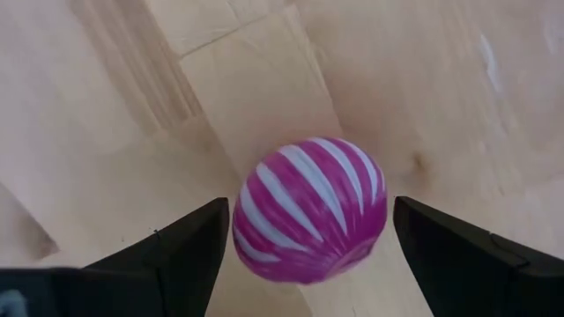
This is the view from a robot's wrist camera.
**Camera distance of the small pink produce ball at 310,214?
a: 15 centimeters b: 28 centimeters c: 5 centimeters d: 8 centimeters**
d

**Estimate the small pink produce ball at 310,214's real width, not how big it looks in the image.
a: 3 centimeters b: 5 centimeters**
b

